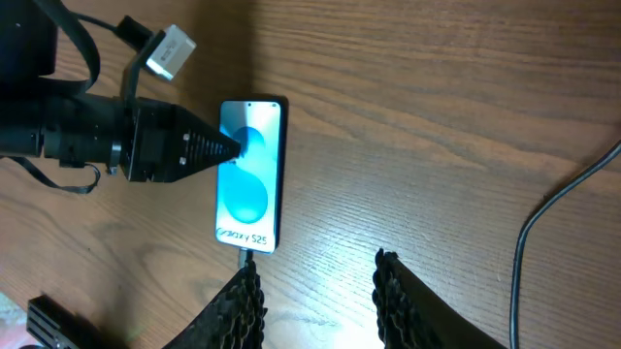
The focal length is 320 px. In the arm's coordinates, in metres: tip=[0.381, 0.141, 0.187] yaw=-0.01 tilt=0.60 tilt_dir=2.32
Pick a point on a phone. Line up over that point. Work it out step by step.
Phone: at (253, 116)
Going straight down, the gripper lands at: (404, 213)
Error right in the picture: about -0.148 m
Error up in the picture: about 0.092 m
Picture right, in the arm's axes = (cos(yaw), sin(yaw)) = (cos(-0.01), sin(-0.01)) = (1.000, -0.010)
Picture up, in the arm's axes = (-sin(yaw), cos(yaw)) = (0.010, 1.000)
Move = error right * picture right + error up * picture up = -0.148 * (1.000, -0.010) + 0.092 * (0.010, 1.000) = (-0.147, 0.093) m
Target = tip + move = (0.381, 0.141) + (-0.147, 0.093) = (0.234, 0.234) m
Length of the move = sqrt((-0.147)^2 + 0.093^2) = 0.174 m
Lined up before the move (within 0.02 m)? 0.174 >= 0.02, so no
